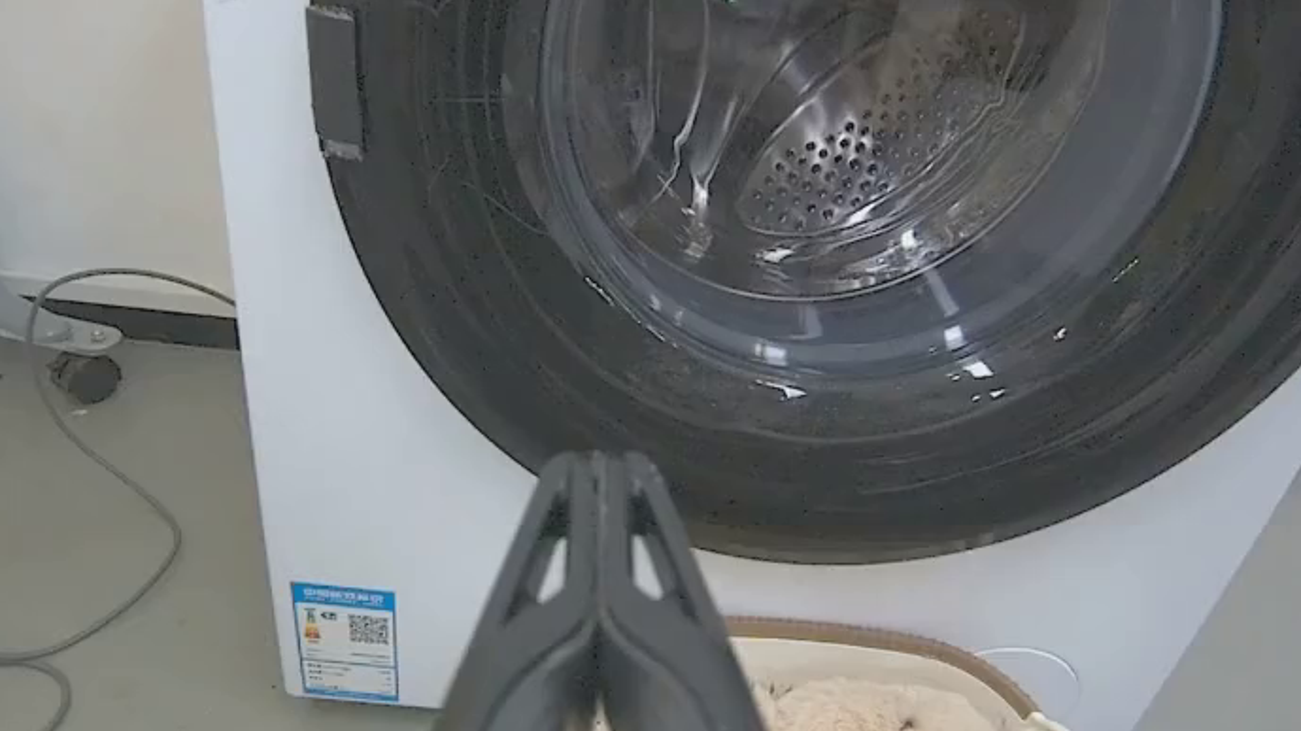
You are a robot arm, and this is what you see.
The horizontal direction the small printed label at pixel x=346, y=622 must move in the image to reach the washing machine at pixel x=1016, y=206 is right.
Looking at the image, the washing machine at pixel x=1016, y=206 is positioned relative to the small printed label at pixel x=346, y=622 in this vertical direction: up.
